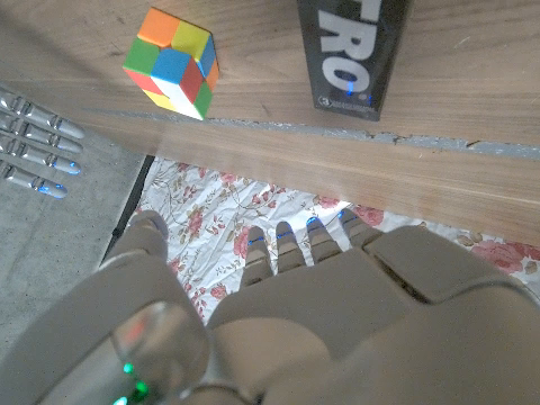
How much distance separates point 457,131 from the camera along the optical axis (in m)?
0.194

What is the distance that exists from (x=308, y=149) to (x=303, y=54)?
6.18 inches

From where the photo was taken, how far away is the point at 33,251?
747mm

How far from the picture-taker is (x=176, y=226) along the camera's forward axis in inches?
28.92

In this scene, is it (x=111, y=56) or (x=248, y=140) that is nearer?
(x=111, y=56)

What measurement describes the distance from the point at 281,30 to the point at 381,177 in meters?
0.226

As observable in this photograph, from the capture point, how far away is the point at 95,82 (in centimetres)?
40.5

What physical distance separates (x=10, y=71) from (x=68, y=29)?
378mm

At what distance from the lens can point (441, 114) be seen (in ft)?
0.605

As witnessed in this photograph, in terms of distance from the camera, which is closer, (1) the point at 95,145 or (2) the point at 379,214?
(2) the point at 379,214

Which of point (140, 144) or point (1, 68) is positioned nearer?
point (1, 68)

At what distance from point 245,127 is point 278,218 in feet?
0.875

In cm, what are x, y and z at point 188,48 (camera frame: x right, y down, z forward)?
(-6.1, -10.7, 19.6)

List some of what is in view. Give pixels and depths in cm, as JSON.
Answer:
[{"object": "black package", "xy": [352, 55], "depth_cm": 11.0}]

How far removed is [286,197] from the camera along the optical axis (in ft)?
1.901

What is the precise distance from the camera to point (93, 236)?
86.8cm

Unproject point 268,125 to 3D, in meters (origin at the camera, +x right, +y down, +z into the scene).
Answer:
(-0.001, -0.088, 0.315)

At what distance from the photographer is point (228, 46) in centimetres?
20.7
